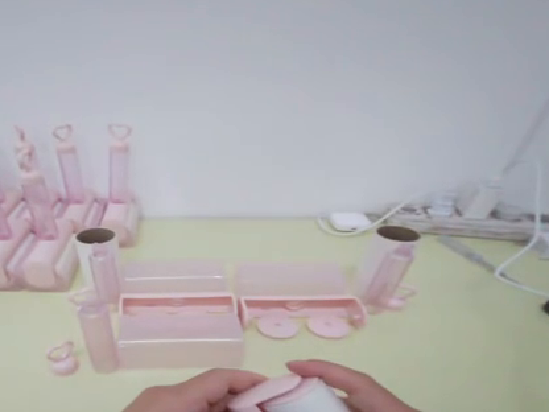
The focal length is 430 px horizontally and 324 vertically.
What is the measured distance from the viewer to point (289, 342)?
0.401 metres

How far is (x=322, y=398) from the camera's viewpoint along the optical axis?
236 mm

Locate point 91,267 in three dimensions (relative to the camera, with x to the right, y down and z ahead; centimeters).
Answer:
(-17.1, 7.3, 38.0)

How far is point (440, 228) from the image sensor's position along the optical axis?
2.205ft

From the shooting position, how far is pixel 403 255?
0.438 metres

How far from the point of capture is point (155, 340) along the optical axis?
348mm

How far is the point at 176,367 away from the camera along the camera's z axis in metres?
0.348

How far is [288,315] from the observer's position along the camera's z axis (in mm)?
435

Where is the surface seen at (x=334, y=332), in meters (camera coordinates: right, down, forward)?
(0.060, 0.163, 0.425)

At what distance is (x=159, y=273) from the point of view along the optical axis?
1.476 feet

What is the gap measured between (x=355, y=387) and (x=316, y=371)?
23 mm

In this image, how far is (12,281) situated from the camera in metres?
0.423

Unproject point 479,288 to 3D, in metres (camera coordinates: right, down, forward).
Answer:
(0.227, 0.128, 0.550)
